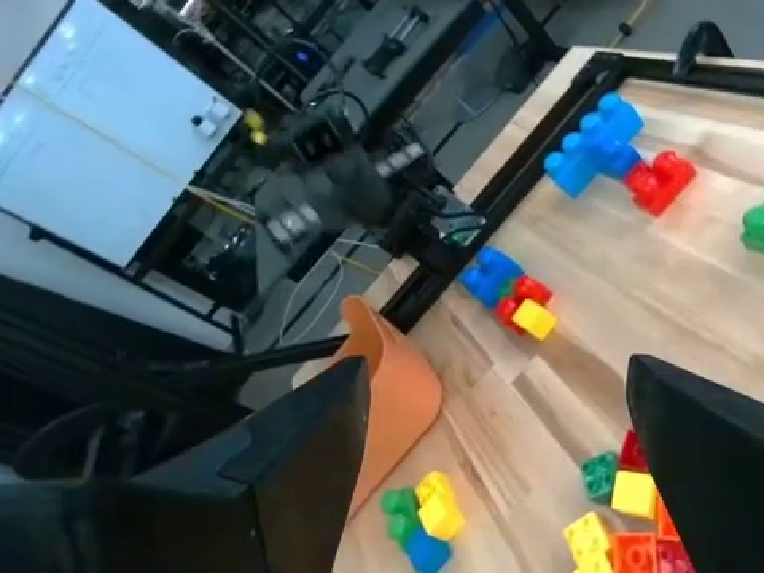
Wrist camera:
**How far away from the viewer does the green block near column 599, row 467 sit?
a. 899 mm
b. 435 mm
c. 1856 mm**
b

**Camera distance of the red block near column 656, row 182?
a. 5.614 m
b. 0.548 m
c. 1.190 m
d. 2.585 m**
b

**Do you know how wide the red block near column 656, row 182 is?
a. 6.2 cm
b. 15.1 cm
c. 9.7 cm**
a

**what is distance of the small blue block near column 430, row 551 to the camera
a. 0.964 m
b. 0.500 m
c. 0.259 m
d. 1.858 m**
b

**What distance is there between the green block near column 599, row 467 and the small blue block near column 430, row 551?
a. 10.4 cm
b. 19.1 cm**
b

